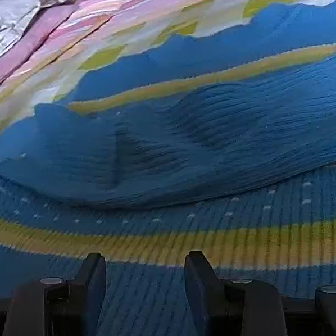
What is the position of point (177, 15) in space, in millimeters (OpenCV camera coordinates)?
(15, -202, 530)

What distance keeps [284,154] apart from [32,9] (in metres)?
0.825

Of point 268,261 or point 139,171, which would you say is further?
point 139,171

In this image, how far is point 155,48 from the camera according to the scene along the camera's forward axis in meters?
0.421

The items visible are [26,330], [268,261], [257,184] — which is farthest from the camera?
[257,184]

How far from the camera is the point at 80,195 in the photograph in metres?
0.284

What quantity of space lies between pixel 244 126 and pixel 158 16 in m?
0.384

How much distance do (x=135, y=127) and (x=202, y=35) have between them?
0.181m

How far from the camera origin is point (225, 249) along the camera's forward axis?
0.660ft

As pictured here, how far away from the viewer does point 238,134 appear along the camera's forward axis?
9.66 inches

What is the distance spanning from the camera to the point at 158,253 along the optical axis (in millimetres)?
220

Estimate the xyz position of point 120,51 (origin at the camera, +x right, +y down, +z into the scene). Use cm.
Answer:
(-6.1, -14.8, 51.9)

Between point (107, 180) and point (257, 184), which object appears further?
point (107, 180)

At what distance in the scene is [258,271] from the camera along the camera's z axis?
0.603 feet

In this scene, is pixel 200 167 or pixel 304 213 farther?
pixel 200 167

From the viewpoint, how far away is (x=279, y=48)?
31.5 cm

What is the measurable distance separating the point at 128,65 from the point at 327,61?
21.1 cm

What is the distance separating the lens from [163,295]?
19.8 centimetres

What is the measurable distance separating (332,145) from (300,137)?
1.9cm

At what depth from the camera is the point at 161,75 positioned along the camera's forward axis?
37.5 centimetres

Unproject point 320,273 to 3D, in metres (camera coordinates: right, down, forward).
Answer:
(0.066, 0.045, 0.167)

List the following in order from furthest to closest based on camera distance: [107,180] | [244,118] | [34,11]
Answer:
1. [34,11]
2. [107,180]
3. [244,118]

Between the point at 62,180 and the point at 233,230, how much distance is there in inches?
5.72
